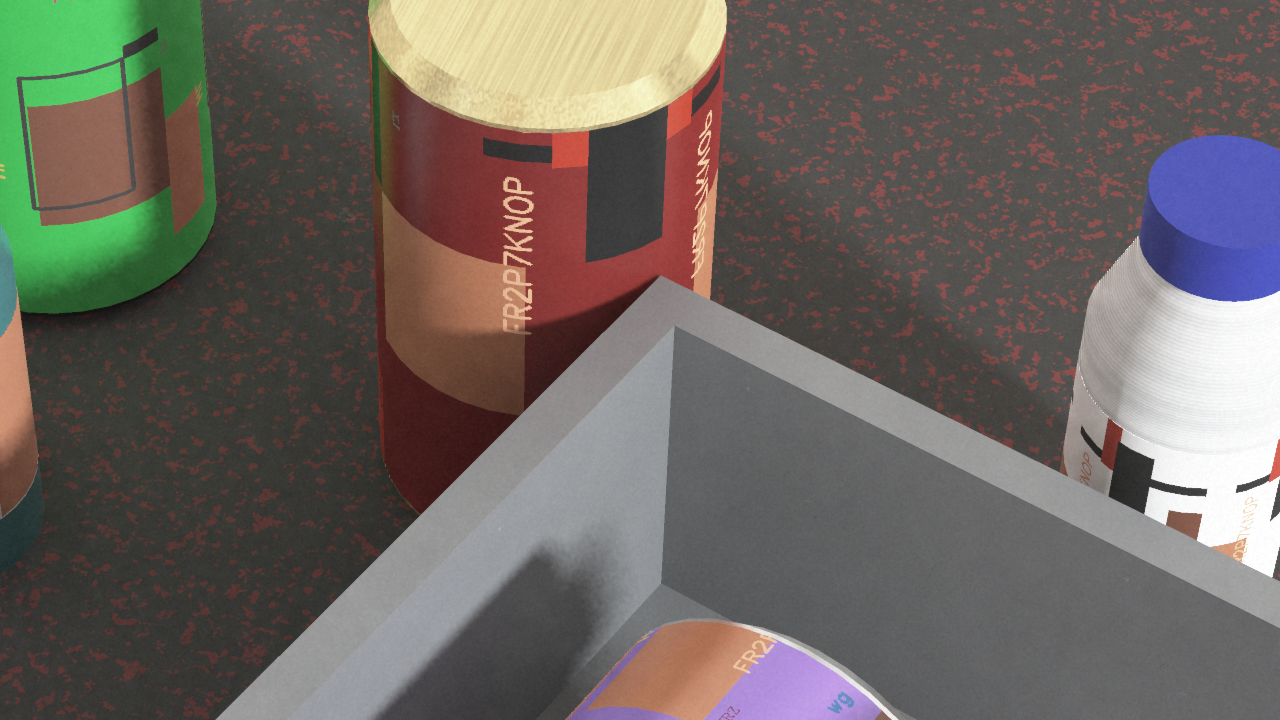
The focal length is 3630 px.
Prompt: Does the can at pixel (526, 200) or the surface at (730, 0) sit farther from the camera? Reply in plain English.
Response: Probably the surface at (730, 0).

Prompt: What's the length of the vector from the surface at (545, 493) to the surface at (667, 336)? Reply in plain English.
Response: That's roughly 4.0cm.

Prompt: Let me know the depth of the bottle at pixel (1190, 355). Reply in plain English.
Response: Close to 65.2cm.

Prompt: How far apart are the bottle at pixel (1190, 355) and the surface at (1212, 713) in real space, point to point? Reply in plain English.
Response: Around 6.4cm, point to point.

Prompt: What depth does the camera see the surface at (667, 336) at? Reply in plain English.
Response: I'd say 66.9cm.

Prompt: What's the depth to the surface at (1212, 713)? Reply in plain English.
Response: The surface at (1212, 713) sits about 64.6cm away.

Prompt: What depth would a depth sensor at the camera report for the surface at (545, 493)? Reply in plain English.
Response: 65.2cm.

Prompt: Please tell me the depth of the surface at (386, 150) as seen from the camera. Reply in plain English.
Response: That's 67.1cm.

